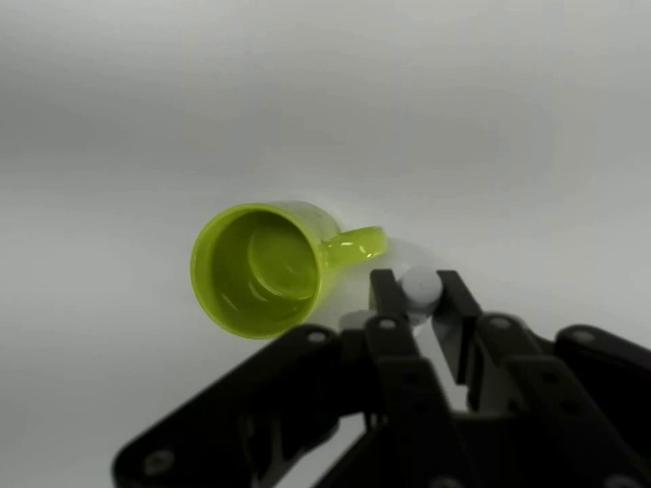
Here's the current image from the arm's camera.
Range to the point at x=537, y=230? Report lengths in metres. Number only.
0.360
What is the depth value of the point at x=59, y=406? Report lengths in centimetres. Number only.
47.1
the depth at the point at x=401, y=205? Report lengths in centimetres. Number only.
37.9
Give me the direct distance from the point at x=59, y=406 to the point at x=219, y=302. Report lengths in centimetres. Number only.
25.8
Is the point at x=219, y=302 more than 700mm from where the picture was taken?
Nope.
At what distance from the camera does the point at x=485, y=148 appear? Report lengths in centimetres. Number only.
36.1
